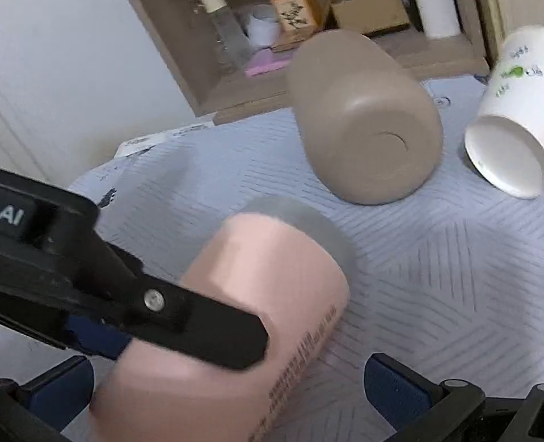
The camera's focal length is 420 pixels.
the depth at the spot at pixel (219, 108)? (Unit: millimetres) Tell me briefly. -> About 689 millimeters.
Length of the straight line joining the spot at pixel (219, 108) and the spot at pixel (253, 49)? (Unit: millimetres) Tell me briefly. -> They're about 184 millimeters apart.
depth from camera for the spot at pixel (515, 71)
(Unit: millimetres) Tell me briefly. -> The camera is 180 millimeters from the spot at pixel (515, 71).
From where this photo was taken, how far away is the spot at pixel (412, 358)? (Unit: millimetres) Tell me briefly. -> Maybe 155 millimeters.
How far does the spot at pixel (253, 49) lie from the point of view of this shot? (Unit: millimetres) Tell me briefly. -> Around 783 millimeters.
